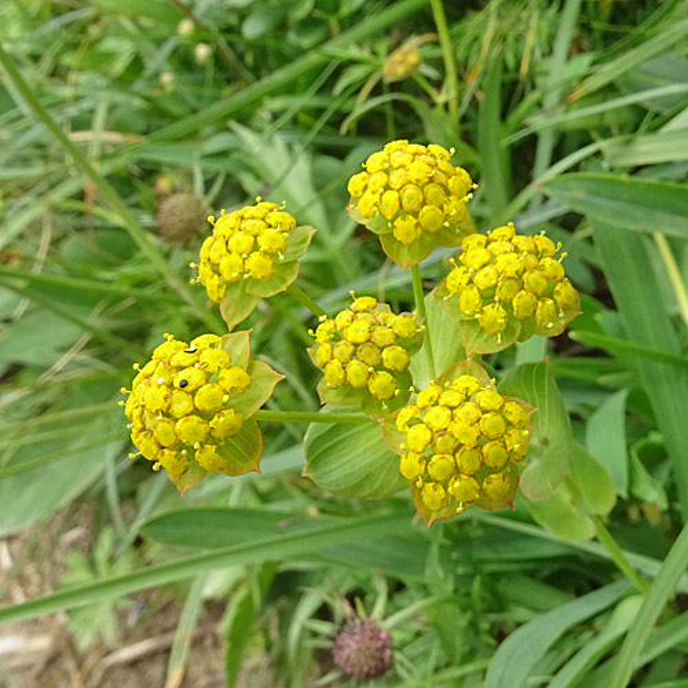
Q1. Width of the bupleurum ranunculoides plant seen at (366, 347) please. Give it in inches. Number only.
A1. 1.7

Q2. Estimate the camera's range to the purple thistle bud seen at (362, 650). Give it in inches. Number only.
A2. 5.4

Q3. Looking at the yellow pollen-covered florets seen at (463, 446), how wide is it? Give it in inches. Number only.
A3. 0.5

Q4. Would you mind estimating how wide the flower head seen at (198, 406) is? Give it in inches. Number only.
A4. 0.5

